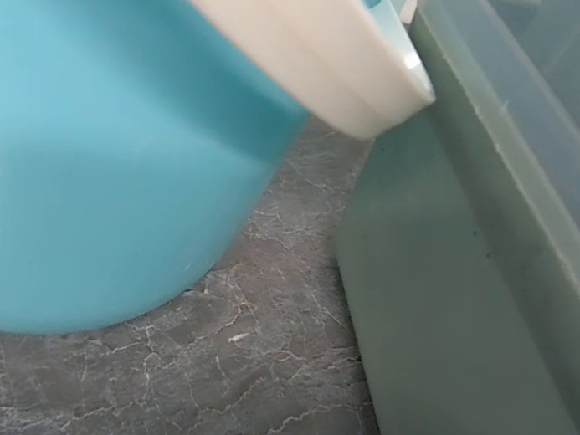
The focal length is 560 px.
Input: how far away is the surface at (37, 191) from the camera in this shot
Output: The depth is 128 mm.
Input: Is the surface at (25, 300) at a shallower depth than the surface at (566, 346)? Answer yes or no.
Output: no
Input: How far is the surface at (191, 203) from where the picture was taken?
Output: Estimated at 154 mm.
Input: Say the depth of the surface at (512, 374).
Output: 138 mm or so.
